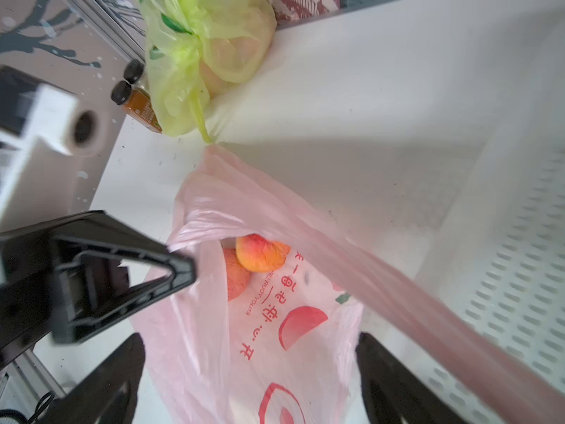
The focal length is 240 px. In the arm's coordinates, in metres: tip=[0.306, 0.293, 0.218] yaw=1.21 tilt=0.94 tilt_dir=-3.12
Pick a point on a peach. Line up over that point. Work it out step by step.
Peach: at (262, 255)
Where the gripper would land: (331, 325)
Error right in the picture ~ -0.063 m
Error up in the picture ~ 0.069 m
Picture right, in the arm's axes = (cos(yaw), sin(yaw)) = (cos(1.21), sin(1.21)) = (0.353, 0.936)
Picture up, in the arm's axes = (-sin(yaw), cos(yaw)) = (-0.936, 0.353)
Move = error right * picture right + error up * picture up = -0.063 * (0.353, 0.936) + 0.069 * (-0.936, 0.353) = (-0.087, -0.035) m
New position = tip + move = (0.306, 0.293) + (-0.087, -0.035) = (0.219, 0.258) m
Distance to move = sqrt((-0.087)**2 + (-0.035)**2) = 0.094 m
Lined up already (within 0.02 m)? 0.094 >= 0.02, so no
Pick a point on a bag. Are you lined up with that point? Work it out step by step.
Bag: at (208, 39)
Where the gripper would land: (331, 325)
Error right in the picture ~ -0.089 m
Error up in the picture ~ 0.302 m
Picture right, in the arm's axes = (cos(yaw), sin(yaw)) = (cos(1.21), sin(1.21)) = (0.353, 0.936)
Picture up, in the arm's axes = (-sin(yaw), cos(yaw)) = (-0.936, 0.353)
Move = error right * picture right + error up * picture up = -0.089 * (0.353, 0.936) + 0.302 * (-0.936, 0.353) = (-0.314, 0.023) m
New position = tip + move = (0.306, 0.293) + (-0.314, 0.023) = (-0.008, 0.316) m
Distance to move = sqrt((-0.314)**2 + 0.023**2) = 0.315 m
Lined up (within 0.02 m)? 0.315 >= 0.02, so no
